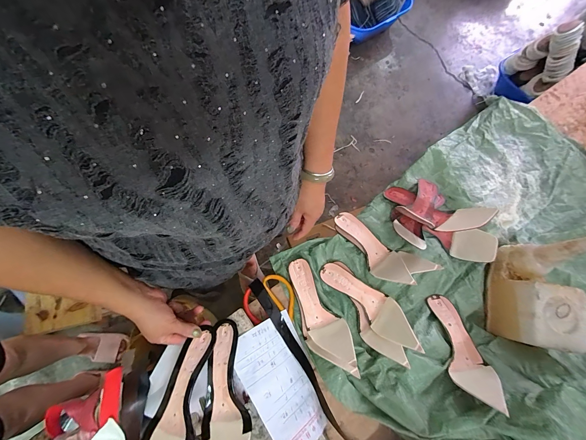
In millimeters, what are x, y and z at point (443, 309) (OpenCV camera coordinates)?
(324, 192, 575)

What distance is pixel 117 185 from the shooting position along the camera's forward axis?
0.15 m

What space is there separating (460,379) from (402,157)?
1291 mm

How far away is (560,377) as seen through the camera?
0.48 meters

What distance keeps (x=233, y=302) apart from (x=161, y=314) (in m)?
0.82

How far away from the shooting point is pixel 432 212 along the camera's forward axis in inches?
24.43

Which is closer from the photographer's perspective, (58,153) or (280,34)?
(58,153)

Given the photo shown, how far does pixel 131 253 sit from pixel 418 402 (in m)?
0.53

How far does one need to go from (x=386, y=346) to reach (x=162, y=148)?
52.7cm

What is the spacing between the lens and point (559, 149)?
0.74m

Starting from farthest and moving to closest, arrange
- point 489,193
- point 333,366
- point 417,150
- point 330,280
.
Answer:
point 417,150 > point 489,193 > point 330,280 > point 333,366

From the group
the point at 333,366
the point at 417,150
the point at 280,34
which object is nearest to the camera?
the point at 280,34

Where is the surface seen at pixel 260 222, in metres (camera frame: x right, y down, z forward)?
(-0.038, 0.003, 0.315)

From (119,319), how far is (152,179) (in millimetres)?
1281

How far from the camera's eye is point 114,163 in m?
0.15

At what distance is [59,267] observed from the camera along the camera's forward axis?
340 millimetres

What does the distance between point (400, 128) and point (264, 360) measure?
61.47 inches

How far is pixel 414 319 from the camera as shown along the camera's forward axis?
0.56 metres

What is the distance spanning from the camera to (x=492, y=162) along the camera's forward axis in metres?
0.71

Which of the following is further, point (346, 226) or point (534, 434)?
point (346, 226)

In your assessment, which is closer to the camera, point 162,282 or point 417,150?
point 162,282

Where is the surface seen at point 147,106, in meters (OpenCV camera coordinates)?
(-0.078, -0.061, 0.144)

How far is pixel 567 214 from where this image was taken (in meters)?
0.69
